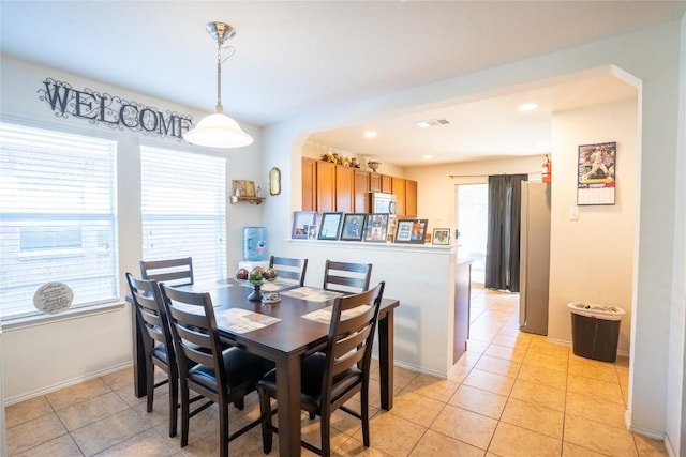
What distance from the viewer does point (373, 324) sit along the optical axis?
6.09 feet

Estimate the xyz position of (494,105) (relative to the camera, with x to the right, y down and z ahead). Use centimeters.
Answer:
(152, -123, 327)

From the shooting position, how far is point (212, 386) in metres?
1.73

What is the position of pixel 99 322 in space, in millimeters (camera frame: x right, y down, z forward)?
(-2068, 800, 2775)

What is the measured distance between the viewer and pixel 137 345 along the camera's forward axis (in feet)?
7.77

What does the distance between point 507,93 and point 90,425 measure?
3.75 m

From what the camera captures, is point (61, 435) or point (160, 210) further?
point (160, 210)

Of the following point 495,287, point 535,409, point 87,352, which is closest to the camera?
point 535,409

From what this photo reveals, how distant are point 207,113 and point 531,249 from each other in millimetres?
3929

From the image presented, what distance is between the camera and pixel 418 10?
1791 millimetres

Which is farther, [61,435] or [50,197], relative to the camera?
[50,197]

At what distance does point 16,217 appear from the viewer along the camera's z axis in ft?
7.75

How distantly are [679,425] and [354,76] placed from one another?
9.82 ft

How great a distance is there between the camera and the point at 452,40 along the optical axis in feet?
6.87

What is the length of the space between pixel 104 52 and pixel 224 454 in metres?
2.66

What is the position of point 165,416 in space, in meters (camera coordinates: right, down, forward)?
(-1.19, 1.26, 2.19)

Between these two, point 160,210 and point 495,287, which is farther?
point 495,287

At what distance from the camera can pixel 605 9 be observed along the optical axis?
5.83 feet

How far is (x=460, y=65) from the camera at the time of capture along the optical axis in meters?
2.45

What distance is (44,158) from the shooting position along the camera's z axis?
8.18 feet

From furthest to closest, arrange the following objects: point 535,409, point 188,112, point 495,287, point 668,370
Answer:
point 495,287, point 188,112, point 535,409, point 668,370

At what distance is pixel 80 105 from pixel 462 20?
9.61 feet

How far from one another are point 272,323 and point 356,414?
75 cm
